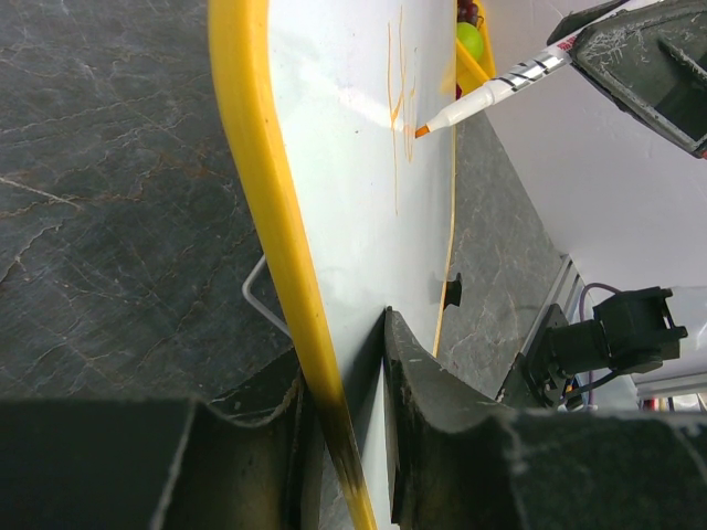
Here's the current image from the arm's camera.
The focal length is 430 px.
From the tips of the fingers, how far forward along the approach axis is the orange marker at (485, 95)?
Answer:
3.6 inches
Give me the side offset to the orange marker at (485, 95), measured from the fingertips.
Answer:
right: 2.2 inches
